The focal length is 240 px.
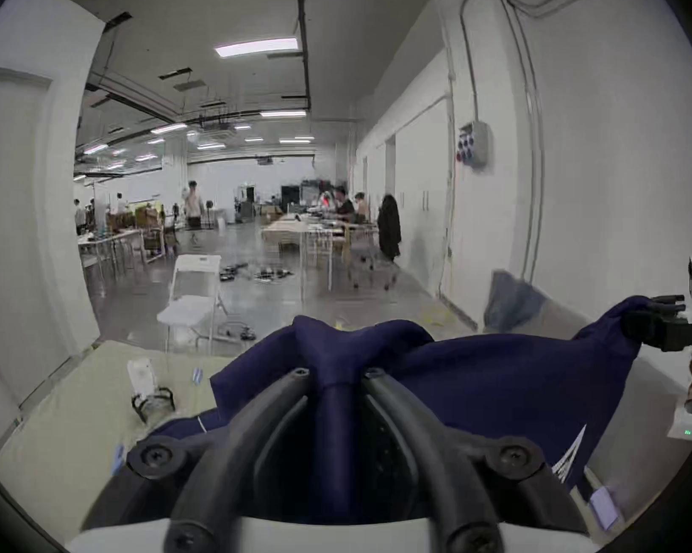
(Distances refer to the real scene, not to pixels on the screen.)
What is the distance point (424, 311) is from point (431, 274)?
1.957 ft

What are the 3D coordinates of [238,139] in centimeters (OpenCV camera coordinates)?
(-274.7, -349.0, 512.3)

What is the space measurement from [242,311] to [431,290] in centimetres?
220.9

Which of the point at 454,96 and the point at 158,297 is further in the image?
the point at 158,297

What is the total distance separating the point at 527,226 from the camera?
1477mm

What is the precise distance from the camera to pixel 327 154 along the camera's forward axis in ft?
18.995

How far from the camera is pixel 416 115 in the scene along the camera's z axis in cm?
277.7

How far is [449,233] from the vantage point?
2.402 m

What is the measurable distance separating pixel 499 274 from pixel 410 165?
285.2 cm

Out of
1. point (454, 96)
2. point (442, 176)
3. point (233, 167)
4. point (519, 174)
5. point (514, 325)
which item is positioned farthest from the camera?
point (233, 167)

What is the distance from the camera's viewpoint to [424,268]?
307.8cm

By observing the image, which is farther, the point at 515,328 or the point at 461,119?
the point at 461,119

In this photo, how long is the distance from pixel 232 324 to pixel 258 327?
24.4cm

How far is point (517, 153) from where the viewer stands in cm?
129.8

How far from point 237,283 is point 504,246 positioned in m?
3.074

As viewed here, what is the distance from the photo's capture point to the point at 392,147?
4.100 meters

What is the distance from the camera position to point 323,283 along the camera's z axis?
10.562 ft

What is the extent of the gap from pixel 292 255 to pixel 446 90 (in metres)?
3.704

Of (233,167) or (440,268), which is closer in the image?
(440,268)

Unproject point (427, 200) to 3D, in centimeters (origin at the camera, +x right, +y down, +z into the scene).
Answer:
(103.6, -94.2, 284.0)

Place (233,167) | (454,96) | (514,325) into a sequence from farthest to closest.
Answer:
1. (233,167)
2. (454,96)
3. (514,325)

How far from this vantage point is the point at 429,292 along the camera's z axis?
2.949m

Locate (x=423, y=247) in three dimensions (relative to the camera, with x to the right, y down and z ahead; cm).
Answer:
(102.4, -36.9, 308.1)
